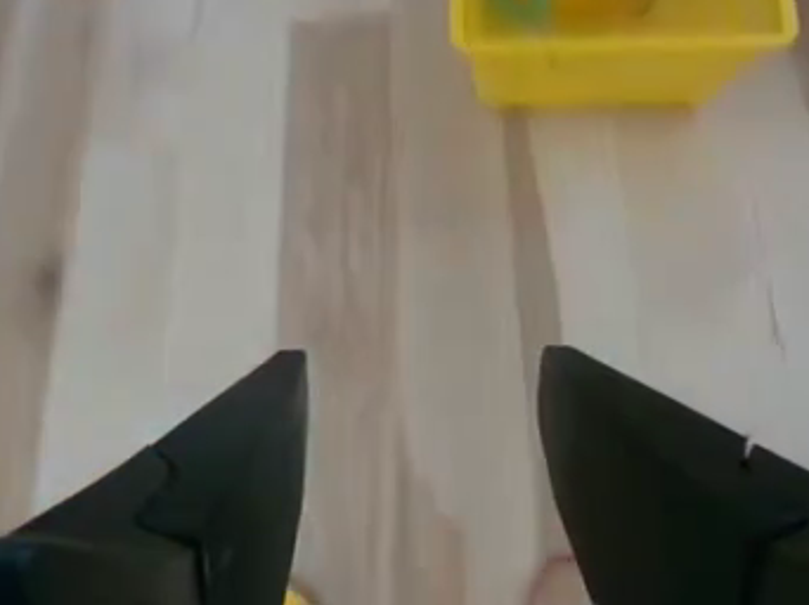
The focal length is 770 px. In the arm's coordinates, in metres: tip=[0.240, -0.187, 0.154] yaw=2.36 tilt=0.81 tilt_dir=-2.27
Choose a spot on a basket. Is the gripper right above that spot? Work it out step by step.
Basket: at (658, 60)
Where the gripper would land: (441, 520)
Gap right in the image: about 0.082 m
Gap up in the image: about 0.140 m
Image right, in the arm's axes = (cos(yaw), sin(yaw)) = (cos(2.36), sin(2.36)) = (-0.710, 0.704)
Image up, in the arm's axes = (-sin(yaw), cos(yaw)) = (-0.704, -0.710)
Move = gap right * image right + gap up * image up = 0.082 * (-0.710, 0.704) + 0.140 * (-0.704, -0.710) = (-0.157, -0.042) m
New position = tip + move = (0.240, -0.187) + (-0.157, -0.042) = (0.083, -0.229) m
Distance to move = sqrt((-0.157)^2 + (-0.042)^2) = 0.163 m
Lined up (within 0.02 m)? 0.163 >= 0.02, so no
